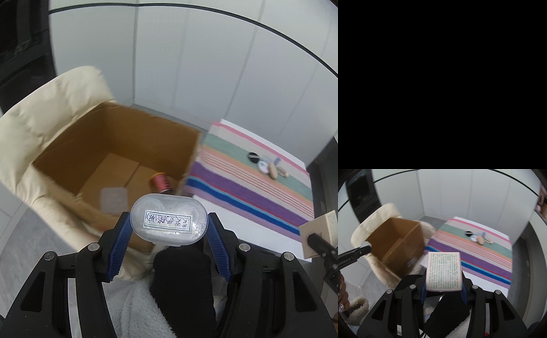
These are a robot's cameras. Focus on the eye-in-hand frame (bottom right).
> Give the depth of the pale carton at [443, 271] relative to the camera. Answer in inches. Roughly is fine. Answer in JSON.
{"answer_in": 4}
> From the viewpoint of this shot, is point [423, 246] under 9.8 inches away? Answer in JSON.
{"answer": false}
> Assess if point [409, 236] is at a larger distance from the camera than point [411, 263]. Answer in JSON.
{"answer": false}
> Relative to the camera, is point [495, 269] nearer than point [449, 206]? Answer in JSON.
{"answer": true}
> What depth does the camera see point [392, 281] at? Answer in inches. Roughly is fine. Answer in JSON.
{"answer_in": 14}
> How far does point [497, 215] lie from the point of view of this shot? Answer in inches. Roughly is fine. Answer in JSON.
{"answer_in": 33}
